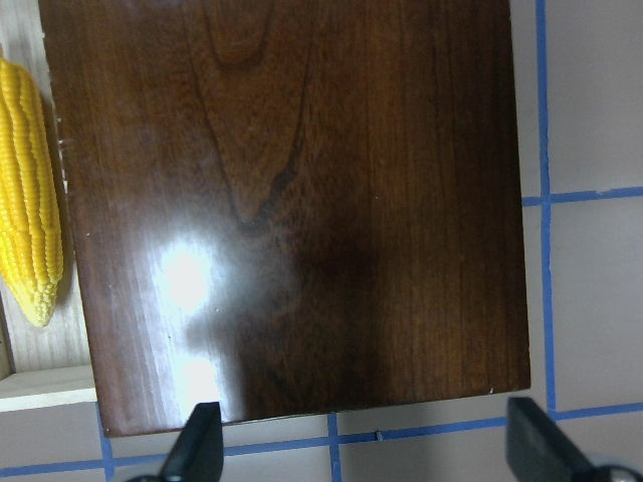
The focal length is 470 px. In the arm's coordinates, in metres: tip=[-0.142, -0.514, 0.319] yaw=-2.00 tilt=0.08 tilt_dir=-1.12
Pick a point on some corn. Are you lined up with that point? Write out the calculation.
Corn: at (30, 220)
Spot straight below the gripper: (337, 328)
Offset right in the image ≈ -0.232 m
Offset up in the image ≈ 0.070 m
Image right, in the arm's axes = (cos(yaw), sin(yaw)) = (cos(-2.00), sin(-2.00)) = (-0.416, -0.909)
Image up, in the arm's axes = (-sin(yaw), cos(yaw)) = (0.909, -0.416)
Move = offset right * image right + offset up * image up = -0.232 * (-0.416, -0.909) + 0.070 * (0.909, -0.416) = (0.160, 0.182) m
Target = tip + move = (-0.142, -0.514) + (0.160, 0.182) = (0.018, -0.332) m
Length of the move = sqrt(0.160^2 + 0.182^2) = 0.242 m
Lined up (within 0.02 m)? 0.242 >= 0.02, so no
